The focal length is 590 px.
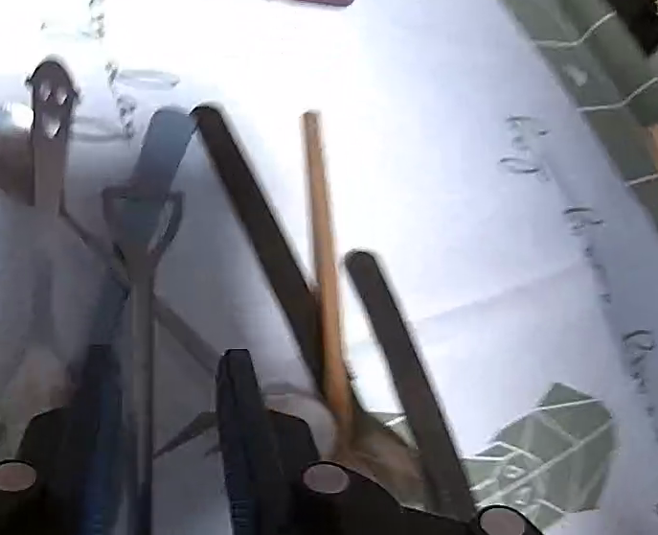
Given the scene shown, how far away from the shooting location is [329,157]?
20.9 cm

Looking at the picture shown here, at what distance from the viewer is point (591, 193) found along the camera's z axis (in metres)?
0.26

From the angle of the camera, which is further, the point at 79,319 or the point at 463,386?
the point at 463,386

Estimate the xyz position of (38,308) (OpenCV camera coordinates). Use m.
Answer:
(-0.078, 0.012, 0.145)

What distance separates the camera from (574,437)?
19.6 centimetres

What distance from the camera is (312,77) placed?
8.94 inches

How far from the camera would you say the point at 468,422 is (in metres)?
0.18

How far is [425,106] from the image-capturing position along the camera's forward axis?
24.4cm

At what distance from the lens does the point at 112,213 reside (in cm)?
16.7

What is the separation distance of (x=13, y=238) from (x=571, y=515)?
204mm

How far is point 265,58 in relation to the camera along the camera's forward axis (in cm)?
22.3

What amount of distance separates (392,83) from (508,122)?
0.06 metres

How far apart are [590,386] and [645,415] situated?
1.43 inches

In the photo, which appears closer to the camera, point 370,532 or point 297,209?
point 370,532

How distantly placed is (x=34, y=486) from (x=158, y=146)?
13.6cm

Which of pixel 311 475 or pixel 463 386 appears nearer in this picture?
pixel 311 475

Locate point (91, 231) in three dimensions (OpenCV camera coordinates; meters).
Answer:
(-0.069, -0.010, 0.162)

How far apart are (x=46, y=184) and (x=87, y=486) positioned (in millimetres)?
116

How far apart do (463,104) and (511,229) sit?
0.06 meters

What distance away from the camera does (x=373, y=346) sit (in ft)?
0.59

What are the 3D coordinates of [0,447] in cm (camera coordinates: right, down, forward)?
(-7.4, 4.4, 11.8)

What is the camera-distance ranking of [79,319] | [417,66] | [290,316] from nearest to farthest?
[79,319], [290,316], [417,66]

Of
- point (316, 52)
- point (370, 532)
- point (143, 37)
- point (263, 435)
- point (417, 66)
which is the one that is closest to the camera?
point (370, 532)
